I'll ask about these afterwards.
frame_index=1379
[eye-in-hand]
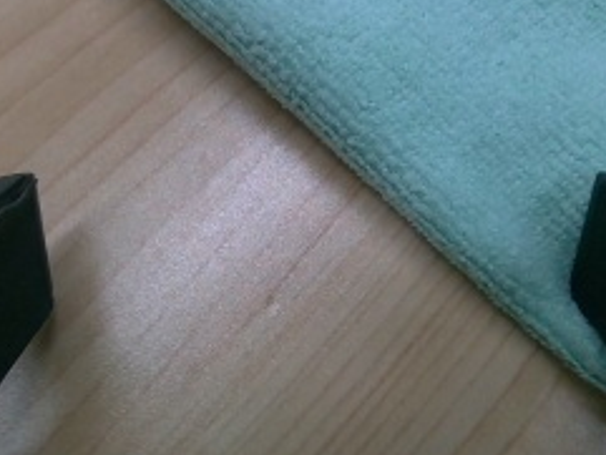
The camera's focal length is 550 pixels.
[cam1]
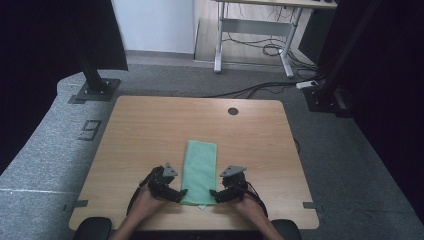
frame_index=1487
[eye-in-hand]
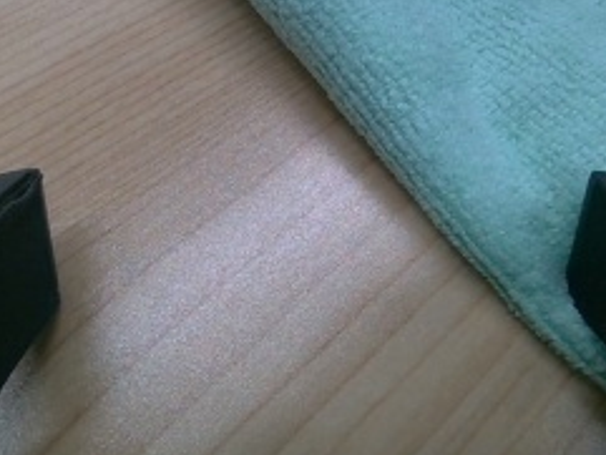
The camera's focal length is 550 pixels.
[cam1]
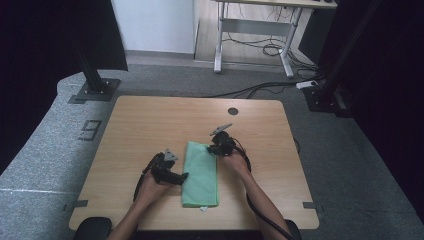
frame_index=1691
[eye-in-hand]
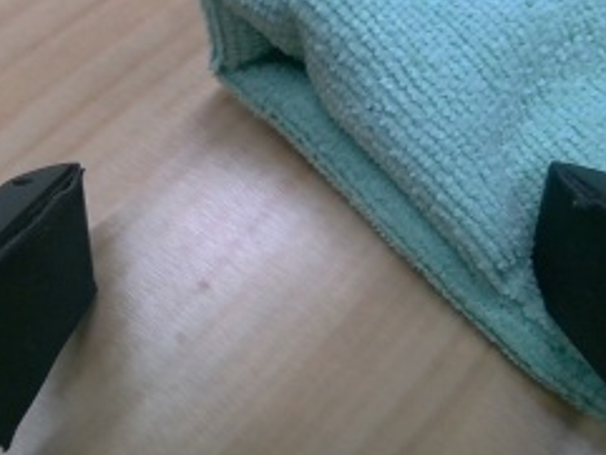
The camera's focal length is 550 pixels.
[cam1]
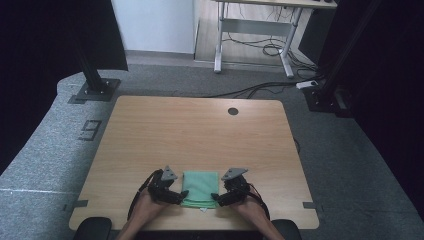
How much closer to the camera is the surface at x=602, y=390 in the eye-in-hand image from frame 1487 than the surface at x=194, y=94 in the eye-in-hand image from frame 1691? 21 mm
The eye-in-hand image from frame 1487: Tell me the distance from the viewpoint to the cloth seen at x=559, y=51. 107 mm
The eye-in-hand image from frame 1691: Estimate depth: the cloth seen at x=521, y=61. 93 mm
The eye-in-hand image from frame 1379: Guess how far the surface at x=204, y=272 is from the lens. 99 mm
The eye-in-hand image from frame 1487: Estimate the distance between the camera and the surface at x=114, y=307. 95 mm
